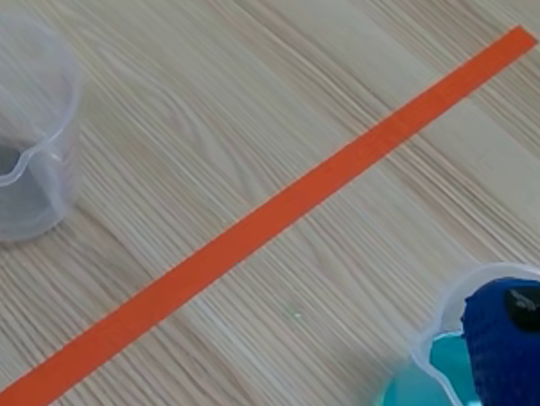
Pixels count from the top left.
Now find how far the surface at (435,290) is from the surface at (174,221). 0.152 m.
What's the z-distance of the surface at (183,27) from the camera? 0.482 m.
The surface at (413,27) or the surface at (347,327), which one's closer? The surface at (347,327).
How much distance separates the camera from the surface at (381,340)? 0.376 m.
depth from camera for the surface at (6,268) 0.366 m.
